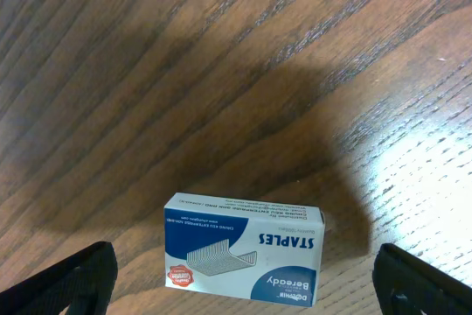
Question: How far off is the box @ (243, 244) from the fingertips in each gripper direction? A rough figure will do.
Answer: right 1 mm, then up 8 mm, then back 2 mm

